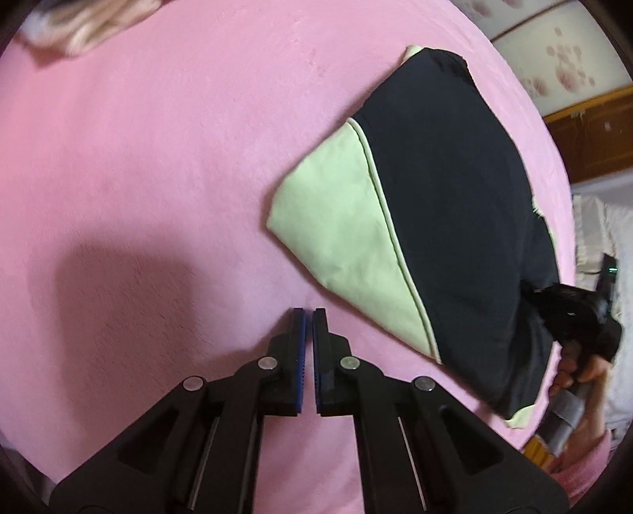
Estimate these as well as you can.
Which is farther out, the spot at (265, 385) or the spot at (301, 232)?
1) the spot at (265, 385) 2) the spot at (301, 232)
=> 2
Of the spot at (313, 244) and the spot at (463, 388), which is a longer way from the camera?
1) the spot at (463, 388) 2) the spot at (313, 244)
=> 1
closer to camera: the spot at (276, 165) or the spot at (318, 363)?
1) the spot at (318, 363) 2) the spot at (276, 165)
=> 1
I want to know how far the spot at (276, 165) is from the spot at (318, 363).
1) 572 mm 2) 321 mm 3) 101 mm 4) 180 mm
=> 3
